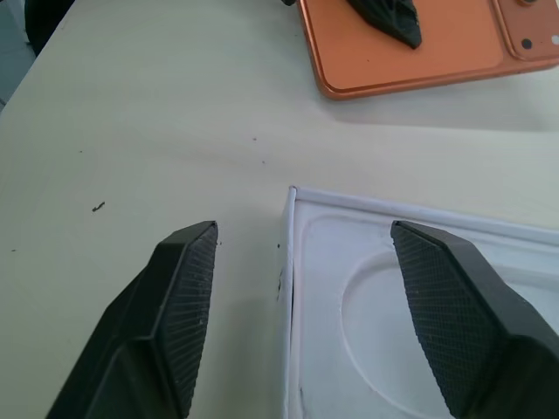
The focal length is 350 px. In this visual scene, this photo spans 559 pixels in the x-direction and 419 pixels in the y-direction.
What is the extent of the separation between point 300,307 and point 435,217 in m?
0.08

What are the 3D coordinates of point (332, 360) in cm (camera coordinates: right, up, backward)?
(1.9, -5.1, -11.6)

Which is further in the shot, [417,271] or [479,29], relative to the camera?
[479,29]

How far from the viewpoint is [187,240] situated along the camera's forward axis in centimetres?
7.9

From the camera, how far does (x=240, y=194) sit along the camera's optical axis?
0.15 metres

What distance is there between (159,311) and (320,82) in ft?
0.56

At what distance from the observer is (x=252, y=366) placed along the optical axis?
10.9 centimetres

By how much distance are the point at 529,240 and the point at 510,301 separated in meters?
0.13

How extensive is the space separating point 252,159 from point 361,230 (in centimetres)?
6.1

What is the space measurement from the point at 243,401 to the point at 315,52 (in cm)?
17.9

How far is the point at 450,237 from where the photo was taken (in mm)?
82

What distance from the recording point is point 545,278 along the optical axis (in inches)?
6.12

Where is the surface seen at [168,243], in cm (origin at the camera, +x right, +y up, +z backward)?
(-2.4, -0.8, -7.6)

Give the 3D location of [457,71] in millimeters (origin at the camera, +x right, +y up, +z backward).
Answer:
(106, 81, -200)

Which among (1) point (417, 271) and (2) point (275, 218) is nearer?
(1) point (417, 271)

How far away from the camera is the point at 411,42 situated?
0.648 feet

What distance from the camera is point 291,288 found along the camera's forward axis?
12.8cm

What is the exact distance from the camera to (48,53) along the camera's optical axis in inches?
7.38

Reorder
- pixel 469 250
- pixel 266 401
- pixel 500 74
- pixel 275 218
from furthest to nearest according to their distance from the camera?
1. pixel 500 74
2. pixel 275 218
3. pixel 266 401
4. pixel 469 250

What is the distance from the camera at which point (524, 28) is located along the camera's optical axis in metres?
0.20

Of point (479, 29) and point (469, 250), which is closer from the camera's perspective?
point (469, 250)

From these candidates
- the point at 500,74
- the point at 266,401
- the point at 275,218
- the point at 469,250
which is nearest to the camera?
the point at 469,250

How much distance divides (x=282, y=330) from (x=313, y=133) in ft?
0.35
